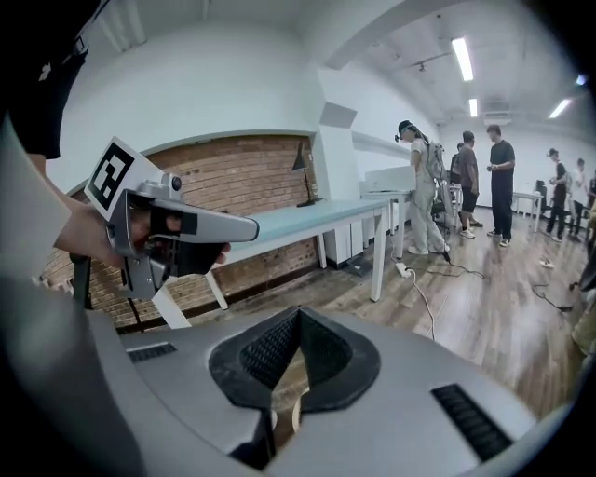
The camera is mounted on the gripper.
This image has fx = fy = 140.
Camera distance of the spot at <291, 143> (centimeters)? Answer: Roughly 121.3 cm from the viewpoint.
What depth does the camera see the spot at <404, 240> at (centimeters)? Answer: Depth: 190.3 cm.
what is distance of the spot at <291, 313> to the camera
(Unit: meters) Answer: Depth: 0.098 m.
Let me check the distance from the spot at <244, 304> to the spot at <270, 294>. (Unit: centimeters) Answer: About 26.0 cm.
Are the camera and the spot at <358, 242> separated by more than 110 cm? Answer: yes
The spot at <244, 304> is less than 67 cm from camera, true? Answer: no
